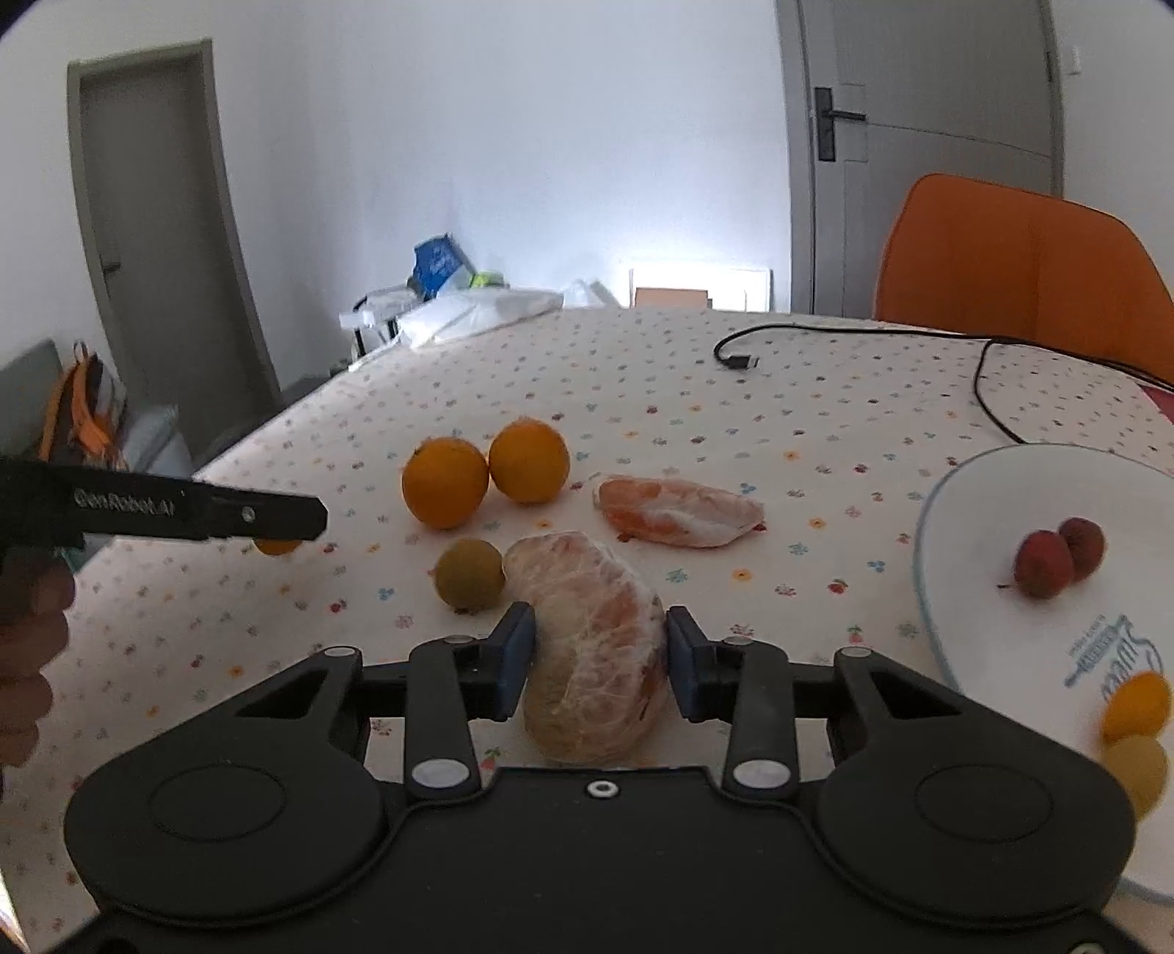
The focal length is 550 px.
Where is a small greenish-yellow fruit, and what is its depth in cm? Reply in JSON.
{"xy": [470, 581], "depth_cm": 18.4}
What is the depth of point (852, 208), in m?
1.341
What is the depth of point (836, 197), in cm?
134.2
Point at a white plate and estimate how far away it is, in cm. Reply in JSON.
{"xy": [1009, 650], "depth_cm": 14.0}
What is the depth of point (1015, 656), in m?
0.138
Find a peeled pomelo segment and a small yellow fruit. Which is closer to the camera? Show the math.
Peeled pomelo segment: pixel (662, 511), depth ≈ 21.3 cm
Small yellow fruit: pixel (527, 455), depth ≈ 23.9 cm
Comparison: 21.3 < 23.9
Closer to the camera: peeled pomelo segment
